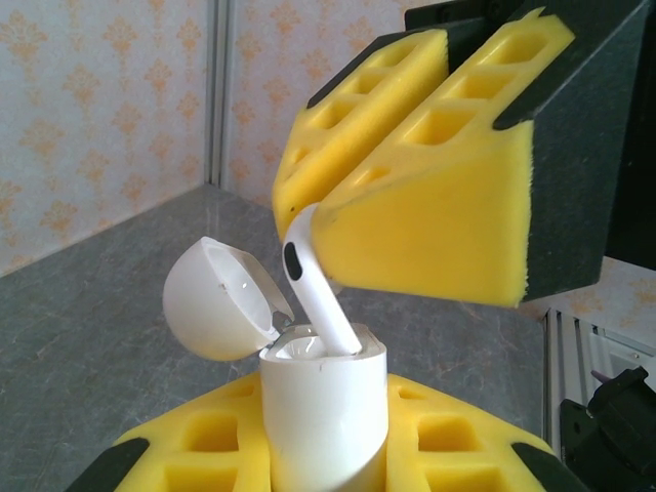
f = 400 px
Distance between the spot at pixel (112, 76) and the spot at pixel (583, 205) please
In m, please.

Straight line: 0.691 m.

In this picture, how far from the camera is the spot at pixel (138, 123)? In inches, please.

Depth: 26.8 in.

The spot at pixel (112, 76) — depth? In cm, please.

Approximately 60.4 cm.

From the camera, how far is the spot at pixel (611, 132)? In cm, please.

7.1 cm.

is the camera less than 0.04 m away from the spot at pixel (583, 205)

No.

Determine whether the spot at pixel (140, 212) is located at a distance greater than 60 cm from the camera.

Yes.

